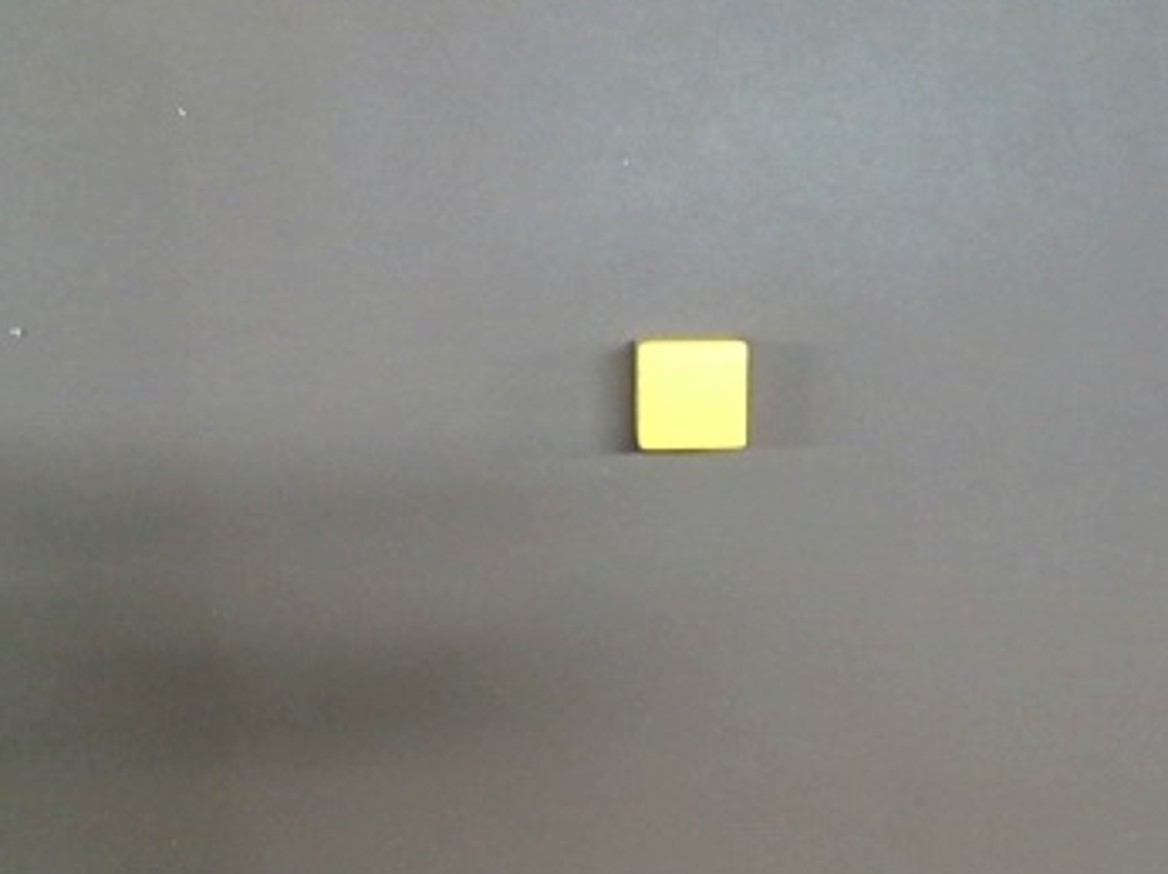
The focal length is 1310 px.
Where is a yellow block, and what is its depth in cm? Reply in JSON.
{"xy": [693, 379], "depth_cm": 63.4}
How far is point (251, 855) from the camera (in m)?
0.699
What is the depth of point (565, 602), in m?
0.677
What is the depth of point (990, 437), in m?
0.662
